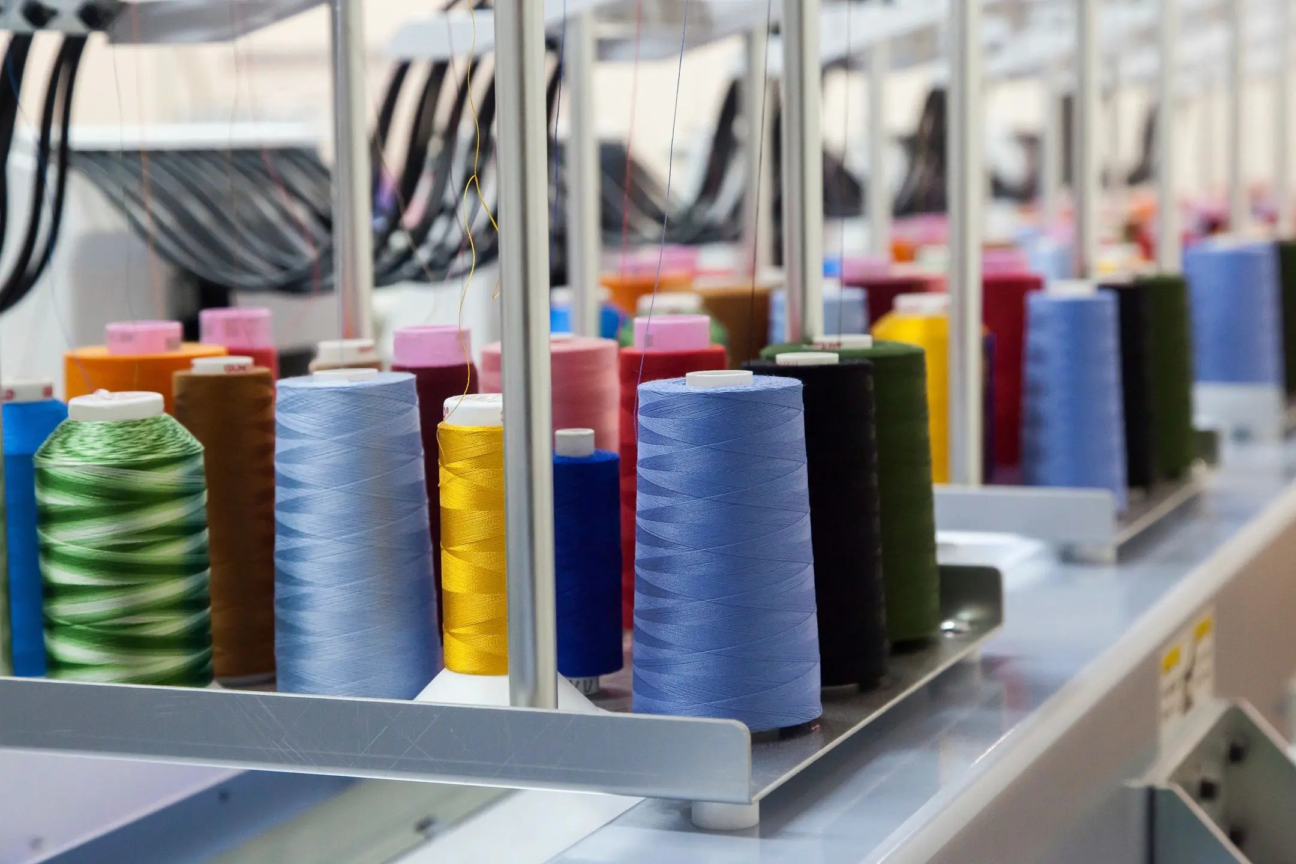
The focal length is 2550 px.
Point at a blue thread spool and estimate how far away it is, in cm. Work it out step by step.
Location: (725, 552)
Endpoints: (717, 373), (732, 718)
Size in the image = √((732 − 717)² + (718 − 373)²) = 345 px
Physical size ≈ 16.4 cm
Distance = focal length × physical size ÷ size in the image = 2550 × 16.4 ÷ 345 = 121.2 cm
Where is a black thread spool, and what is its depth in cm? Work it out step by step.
Location: (841, 510)
Endpoints: (825, 355), (862, 687)
Size in the image = √((862 − 825)² + (687 − 355)²) = 334 px
Physical size ≈ 17.1 cm
Distance = focal length × physical size ÷ size in the image = 2550 × 17.1 ÷ 334 = 130.6 cm
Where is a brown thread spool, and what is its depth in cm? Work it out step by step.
Location: (237, 506)
Endpoints: (224, 357), (250, 681)
Size in the image = √((250 − 224)² + (681 − 357)²) = 325 px
Physical size ≈ 17.1 cm
Distance = focal length × physical size ÷ size in the image = 2550 × 17.1 ÷ 325 = 134.2 cm
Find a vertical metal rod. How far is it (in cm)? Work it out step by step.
Location: (581, 175)
Endpoints: (578, 14), (586, 333)
Size in the image = √((586 − 578)² + (333 − 14)²) = 319 px
Physical size ≈ 22.5 cm
Distance = focal length × physical size ÷ size in the image = 2550 × 22.5 ÷ 319 = 179.9 cm
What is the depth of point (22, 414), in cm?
134.1
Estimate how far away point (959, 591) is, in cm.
148.9
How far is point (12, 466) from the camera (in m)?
1.320
